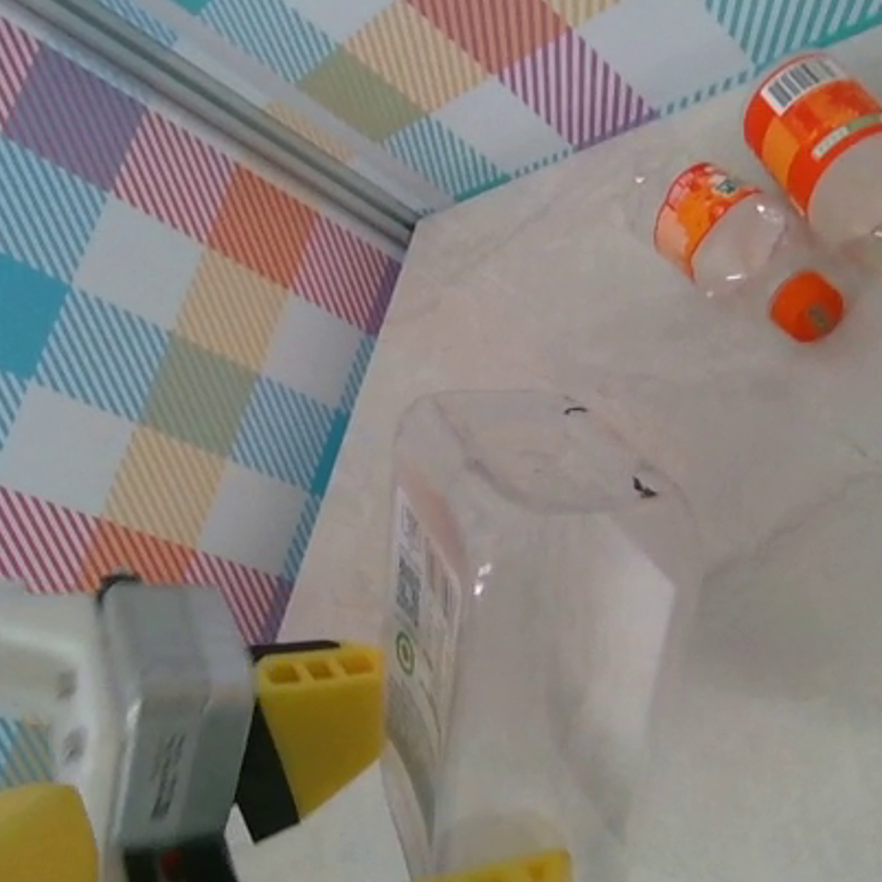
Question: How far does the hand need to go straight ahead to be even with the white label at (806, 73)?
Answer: Along the tool axis, the white label at (806, 73) sits beyond the tool tip by 15.6 inches.

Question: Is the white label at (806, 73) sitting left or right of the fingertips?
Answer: Aligning the TCP with the white label at (806, 73) requires a shift to the right.

